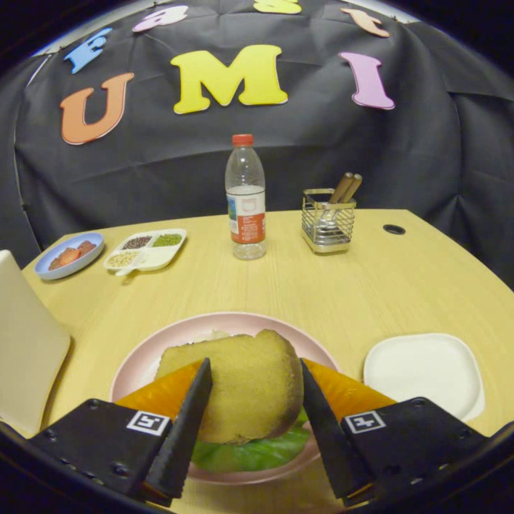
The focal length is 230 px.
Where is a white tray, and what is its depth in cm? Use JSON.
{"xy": [154, 255], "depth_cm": 42.0}
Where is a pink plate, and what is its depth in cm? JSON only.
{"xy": [135, 373], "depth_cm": 18.3}
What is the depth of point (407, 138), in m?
0.58
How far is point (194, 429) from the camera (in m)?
0.08
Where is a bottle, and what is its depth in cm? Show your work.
Pixel: (245, 184)
Endpoints: (227, 197), (265, 197)
Span in pixels = 265 - 227 = 38 px
Physical span: about 6.1 cm
Distance from the camera = focal length * physical span / span in pixels = 230 * 6.1 / 38 = 36.9 cm
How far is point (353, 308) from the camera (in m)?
0.29
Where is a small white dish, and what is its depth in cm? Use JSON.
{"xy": [420, 365], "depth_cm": 18.1}
